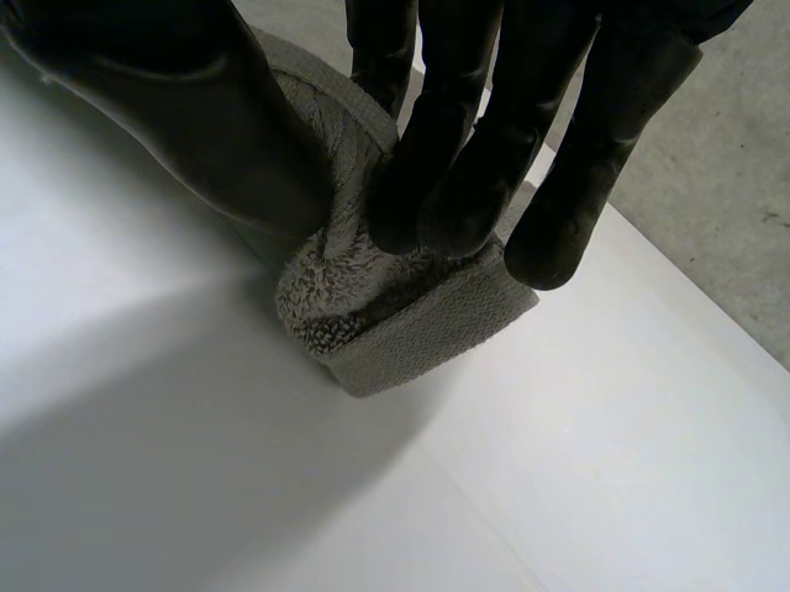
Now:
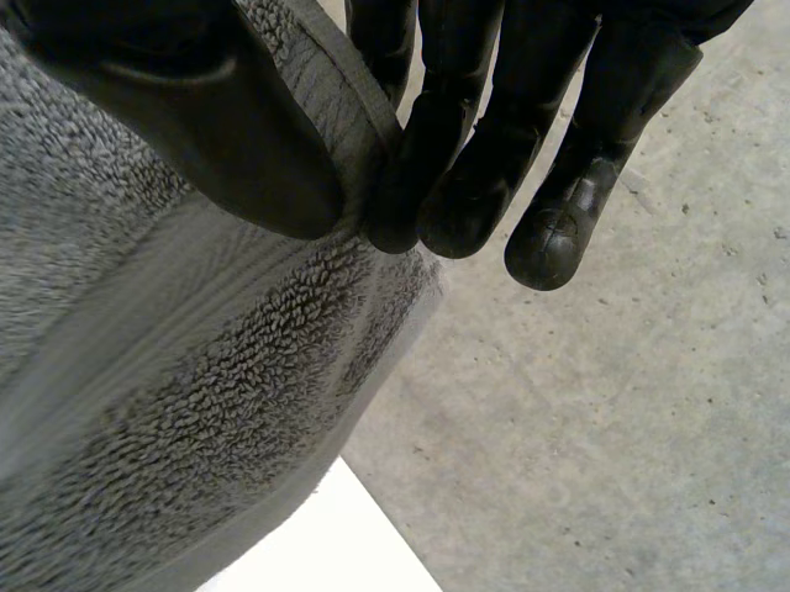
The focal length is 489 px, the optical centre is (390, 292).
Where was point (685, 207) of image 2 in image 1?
out of view
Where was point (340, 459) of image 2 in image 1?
[650, 245]
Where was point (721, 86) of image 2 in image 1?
out of view
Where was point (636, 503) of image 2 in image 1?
out of view
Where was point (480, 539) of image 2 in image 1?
out of view
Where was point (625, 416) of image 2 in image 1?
out of view
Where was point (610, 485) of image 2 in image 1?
out of view
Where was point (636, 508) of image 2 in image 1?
out of view
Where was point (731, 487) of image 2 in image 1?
out of view
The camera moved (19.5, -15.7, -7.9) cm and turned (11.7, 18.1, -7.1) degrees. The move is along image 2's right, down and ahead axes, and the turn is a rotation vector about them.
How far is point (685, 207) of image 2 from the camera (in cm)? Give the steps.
Same point in image 1: out of view, so can't triangulate
Depth by eye ≈ 60.7 cm
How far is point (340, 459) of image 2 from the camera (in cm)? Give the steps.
Same point in image 1: (650, 245)
Lens distortion: small
Without the rotation = (650, 245) rotated by (-11.7, -18.1, 7.1) degrees = (474, 366)
Shift in x = 474 − 340 = 134 px
Pixels from centre = 474 − 390 = 84 px
Depth = (focal length × move right − pixels from centre × move ahead) ÷ shift = (489 × 19.5 − 84 × (-7.9)) ÷ 134 = (9535.5 − (-663.6)) ÷ 134 = 10199.1 ÷ 134 = 76.1 cm
